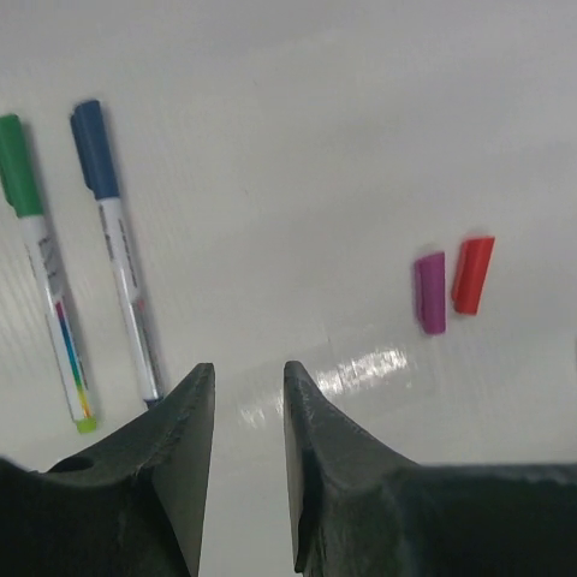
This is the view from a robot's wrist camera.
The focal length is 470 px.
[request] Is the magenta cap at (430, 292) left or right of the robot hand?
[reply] right
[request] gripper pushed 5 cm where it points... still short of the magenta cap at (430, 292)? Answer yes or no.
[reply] yes
